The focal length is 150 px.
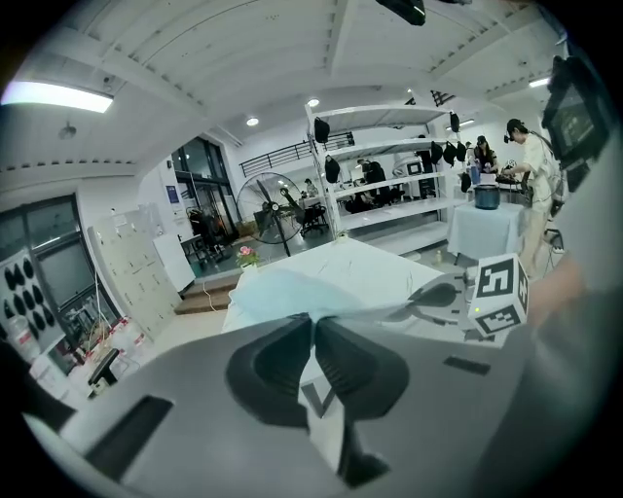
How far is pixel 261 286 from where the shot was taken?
0.623 metres

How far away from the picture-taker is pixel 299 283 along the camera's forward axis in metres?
0.568

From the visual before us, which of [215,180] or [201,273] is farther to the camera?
[215,180]

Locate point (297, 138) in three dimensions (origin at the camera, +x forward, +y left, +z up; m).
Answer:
(6.173, 0.646, 5.148)

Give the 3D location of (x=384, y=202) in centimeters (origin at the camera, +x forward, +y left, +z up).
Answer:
(275.5, -151.3, 86.4)

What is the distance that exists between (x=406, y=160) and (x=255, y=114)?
6.274 m

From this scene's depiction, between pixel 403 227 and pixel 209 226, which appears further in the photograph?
pixel 209 226

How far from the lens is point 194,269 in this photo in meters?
2.471

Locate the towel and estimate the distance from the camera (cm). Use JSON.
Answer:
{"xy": [281, 292], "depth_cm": 54.2}

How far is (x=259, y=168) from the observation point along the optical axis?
6667mm

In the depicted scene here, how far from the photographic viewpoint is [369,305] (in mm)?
362

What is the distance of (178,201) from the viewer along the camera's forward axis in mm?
2781

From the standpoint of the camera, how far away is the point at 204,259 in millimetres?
3172

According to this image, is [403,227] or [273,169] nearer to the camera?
[403,227]

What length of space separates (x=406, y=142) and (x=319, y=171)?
112.4 centimetres

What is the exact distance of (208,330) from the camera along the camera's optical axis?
4.664 ft

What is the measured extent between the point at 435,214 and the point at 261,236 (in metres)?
2.990

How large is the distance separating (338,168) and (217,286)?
236.5cm
